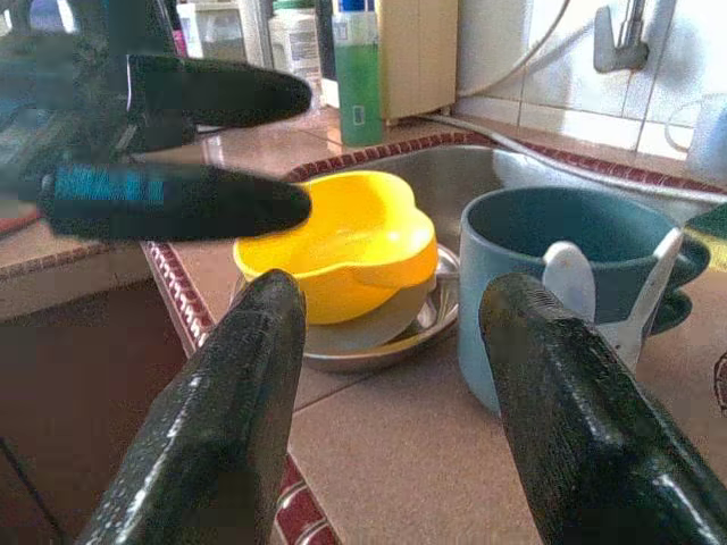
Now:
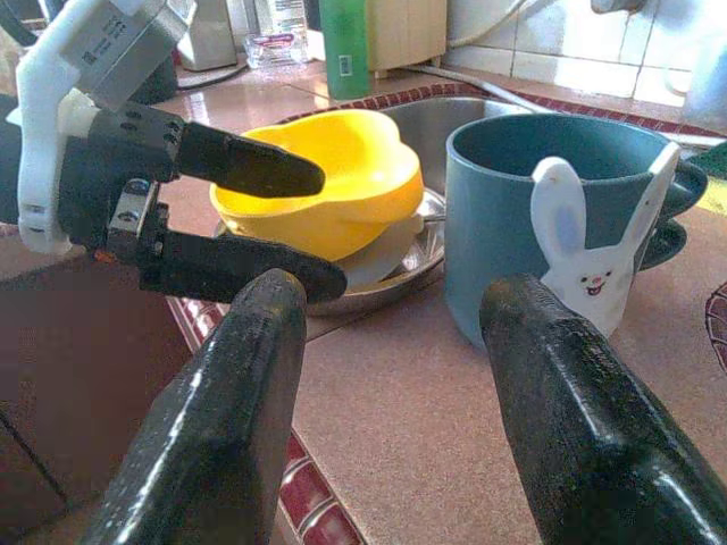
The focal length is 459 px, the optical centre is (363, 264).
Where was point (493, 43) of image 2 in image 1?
[501, 94]
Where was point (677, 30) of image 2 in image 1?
[678, 89]
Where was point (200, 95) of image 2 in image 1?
[217, 140]
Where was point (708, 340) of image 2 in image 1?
[717, 406]
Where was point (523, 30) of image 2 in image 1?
[529, 83]
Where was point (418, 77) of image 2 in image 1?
[428, 125]
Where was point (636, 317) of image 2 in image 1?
[646, 380]
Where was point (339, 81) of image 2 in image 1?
[352, 129]
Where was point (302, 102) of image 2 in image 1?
[316, 148]
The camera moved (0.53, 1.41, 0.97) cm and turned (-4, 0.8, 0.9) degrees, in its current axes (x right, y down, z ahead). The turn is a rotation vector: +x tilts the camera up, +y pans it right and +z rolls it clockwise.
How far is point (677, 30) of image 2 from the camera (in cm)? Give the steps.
In image 1: (678, 89)
Lens distortion: small
Corrected for the turn = (678, 89) rotated by (4, -0.8, -0.9) degrees = (675, 48)
Parallax in y = 48 − 30 = 18 px
Pixels from centre = 48 − 264 = -216 px
Depth = (focal length × move down − pixels from centre × move ahead) ÷ parallax = (459 × 1.41 − (-216) × 0.97) ÷ 18 = (647.19 − (-209.52)) ÷ 18 = 856.71 ÷ 18 = 47.6 cm
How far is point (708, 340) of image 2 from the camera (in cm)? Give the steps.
In image 1: (717, 406)
Lens distortion: small
Corrected for the turn = (717, 406) rotated by (4, -0.8, -0.9) degrees = (702, 365)
Parallax in y = 365 − 340 = 25 px
Pixels from centre = 365 − 264 = 101 px
Depth = (focal length × move down − pixels from centre × move ahead) ÷ parallax = (459 × 1.41 − 101 × 0.97) ÷ 25 = (647.19 − 97.97) ÷ 25 = 549.22 ÷ 25 = 22.0 cm
